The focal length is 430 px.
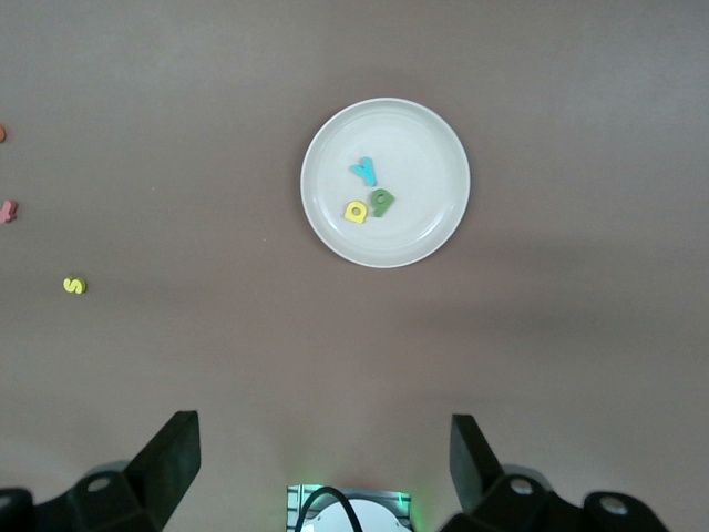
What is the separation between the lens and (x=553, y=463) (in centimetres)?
63.5

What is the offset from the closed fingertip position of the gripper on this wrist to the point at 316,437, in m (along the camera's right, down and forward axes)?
(-0.051, 0.193, 0.474)

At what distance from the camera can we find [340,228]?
0.54 metres

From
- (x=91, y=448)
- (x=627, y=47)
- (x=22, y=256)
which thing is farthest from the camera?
(x=91, y=448)

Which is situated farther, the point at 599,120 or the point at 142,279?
the point at 142,279

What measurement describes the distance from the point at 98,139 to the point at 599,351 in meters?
0.70

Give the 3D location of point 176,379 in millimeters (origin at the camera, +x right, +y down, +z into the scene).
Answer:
(-261, 162, 618)

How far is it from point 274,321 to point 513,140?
0.38 m

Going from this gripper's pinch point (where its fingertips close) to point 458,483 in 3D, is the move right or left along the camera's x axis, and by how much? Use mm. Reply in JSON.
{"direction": "right", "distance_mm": 43}

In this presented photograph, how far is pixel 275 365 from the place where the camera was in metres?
0.60

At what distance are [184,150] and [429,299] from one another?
361mm

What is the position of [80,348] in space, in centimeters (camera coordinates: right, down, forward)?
(-39.5, 11.5, 60.6)

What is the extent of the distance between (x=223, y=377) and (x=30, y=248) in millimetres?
306

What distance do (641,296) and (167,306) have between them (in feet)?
2.07

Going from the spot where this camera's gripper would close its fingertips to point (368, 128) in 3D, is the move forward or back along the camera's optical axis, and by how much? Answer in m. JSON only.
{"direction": "forward", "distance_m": 0.337}

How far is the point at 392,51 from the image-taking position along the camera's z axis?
1.578 feet

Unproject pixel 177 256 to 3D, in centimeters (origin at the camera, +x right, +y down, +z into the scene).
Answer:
(-23.6, -1.5, 56.1)

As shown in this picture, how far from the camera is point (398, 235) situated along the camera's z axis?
0.54 meters

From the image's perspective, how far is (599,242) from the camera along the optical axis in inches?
21.15

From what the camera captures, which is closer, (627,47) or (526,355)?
(627,47)

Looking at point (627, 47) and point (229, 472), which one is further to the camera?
point (229, 472)

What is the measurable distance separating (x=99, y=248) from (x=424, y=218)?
0.43 m

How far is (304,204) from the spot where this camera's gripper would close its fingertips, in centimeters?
37.5

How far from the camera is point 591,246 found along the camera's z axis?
53.9 cm

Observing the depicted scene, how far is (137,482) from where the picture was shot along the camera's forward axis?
0.11m

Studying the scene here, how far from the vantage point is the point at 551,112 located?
49.5 centimetres

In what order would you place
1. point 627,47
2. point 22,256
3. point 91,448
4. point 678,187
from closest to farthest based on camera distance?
point 627,47 → point 678,187 → point 22,256 → point 91,448
